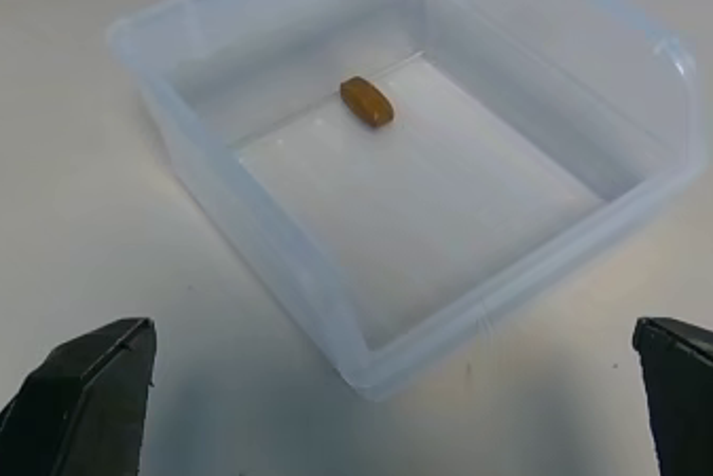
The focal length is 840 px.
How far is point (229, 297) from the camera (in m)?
0.208
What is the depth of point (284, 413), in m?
0.190
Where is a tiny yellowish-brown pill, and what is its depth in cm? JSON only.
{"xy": [364, 102], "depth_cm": 23.1}
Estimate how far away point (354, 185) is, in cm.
22.3
